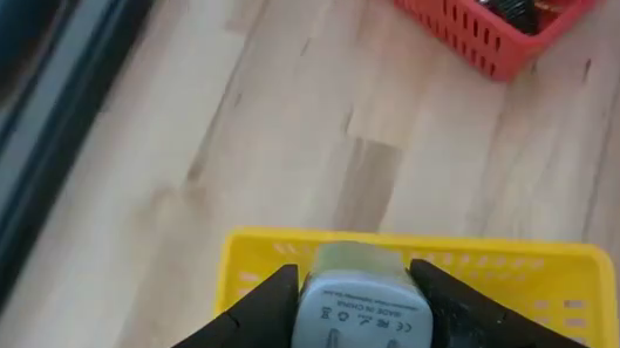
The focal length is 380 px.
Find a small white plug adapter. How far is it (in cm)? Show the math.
Location: (354, 334)
Edge pixels: (295, 318), (431, 340)
Size in pixels = √((431 − 295)² + (340 − 318)²) = 138 px
Physical size ≈ 3.0 cm
Depth = focal length × physical size / size in pixels = 380 × 3.0 / 138 = 8.3 cm
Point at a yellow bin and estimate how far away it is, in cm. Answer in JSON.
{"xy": [512, 260], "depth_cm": 15.4}
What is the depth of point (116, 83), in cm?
28.7
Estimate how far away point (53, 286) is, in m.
0.255
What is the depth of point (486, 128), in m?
0.214
